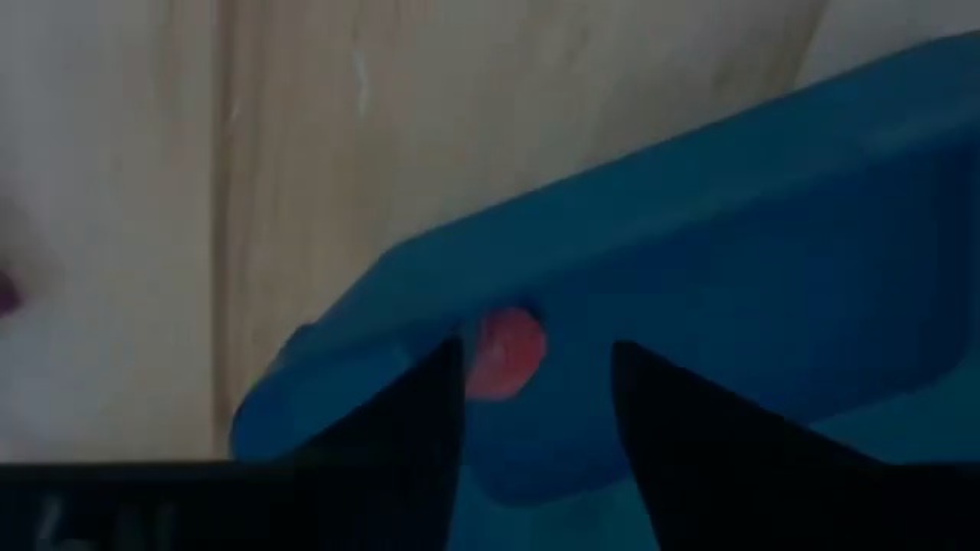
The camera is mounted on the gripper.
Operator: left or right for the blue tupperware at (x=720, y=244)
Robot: Right.
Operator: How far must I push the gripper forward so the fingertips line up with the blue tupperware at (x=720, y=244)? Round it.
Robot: Roughly 4 centimeters.
